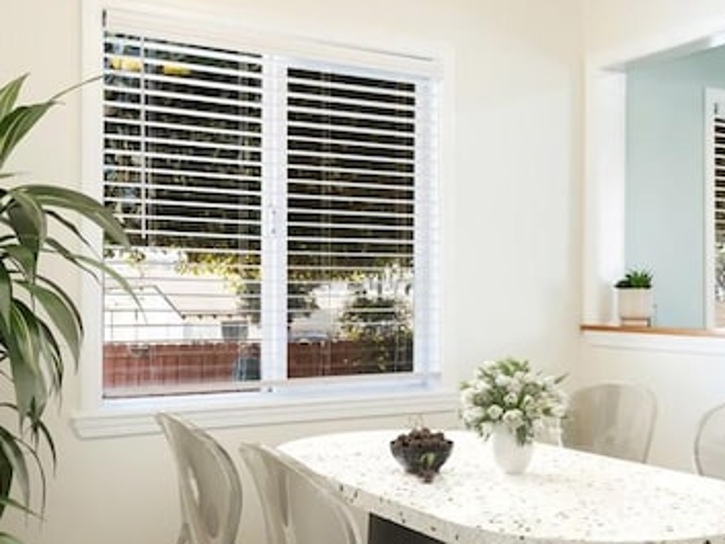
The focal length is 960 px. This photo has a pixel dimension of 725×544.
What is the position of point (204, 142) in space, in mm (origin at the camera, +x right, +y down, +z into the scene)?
(-546, -449, 3396)

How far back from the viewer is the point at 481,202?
3.90 meters

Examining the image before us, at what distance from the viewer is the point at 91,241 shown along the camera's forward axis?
3.17 metres

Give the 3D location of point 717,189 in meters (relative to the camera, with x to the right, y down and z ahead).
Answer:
(1.72, -0.40, 4.56)

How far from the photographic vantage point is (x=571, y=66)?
163 inches

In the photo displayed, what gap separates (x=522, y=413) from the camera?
89.9 inches

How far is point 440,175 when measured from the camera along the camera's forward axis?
3.83 meters

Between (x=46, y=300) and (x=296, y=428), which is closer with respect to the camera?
(x=46, y=300)

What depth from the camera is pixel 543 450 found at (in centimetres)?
264

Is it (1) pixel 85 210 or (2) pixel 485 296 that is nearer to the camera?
(1) pixel 85 210

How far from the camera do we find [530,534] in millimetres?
1783

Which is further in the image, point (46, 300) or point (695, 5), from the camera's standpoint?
point (695, 5)

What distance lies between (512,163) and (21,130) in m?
2.15

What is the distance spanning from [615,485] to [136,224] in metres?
1.84

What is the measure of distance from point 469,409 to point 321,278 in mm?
1389

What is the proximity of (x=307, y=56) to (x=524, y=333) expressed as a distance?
1.44m

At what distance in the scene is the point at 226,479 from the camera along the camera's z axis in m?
2.20

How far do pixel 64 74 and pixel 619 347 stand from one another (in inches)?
93.2

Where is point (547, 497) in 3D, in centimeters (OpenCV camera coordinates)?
(41, 50, 208)

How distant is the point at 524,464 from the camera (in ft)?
7.68

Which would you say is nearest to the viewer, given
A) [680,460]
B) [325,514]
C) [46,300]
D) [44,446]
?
[325,514]

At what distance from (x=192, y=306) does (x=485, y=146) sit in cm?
137

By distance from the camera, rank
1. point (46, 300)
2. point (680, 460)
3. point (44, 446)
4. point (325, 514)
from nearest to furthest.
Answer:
point (325, 514) → point (46, 300) → point (44, 446) → point (680, 460)
